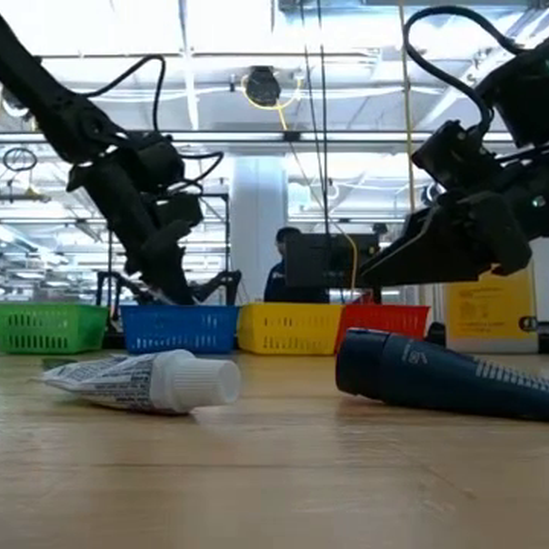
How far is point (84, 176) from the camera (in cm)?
59.7
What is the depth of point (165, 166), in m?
0.650
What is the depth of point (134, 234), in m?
0.604
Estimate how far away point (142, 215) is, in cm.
60.7
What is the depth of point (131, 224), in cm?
60.3
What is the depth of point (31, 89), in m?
0.560
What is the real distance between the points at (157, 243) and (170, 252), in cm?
5.9
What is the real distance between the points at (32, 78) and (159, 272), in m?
0.262
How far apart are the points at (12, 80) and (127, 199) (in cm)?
18.1
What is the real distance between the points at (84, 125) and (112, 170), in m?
0.060
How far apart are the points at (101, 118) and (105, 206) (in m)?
0.104
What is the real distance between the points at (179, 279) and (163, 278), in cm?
2.1
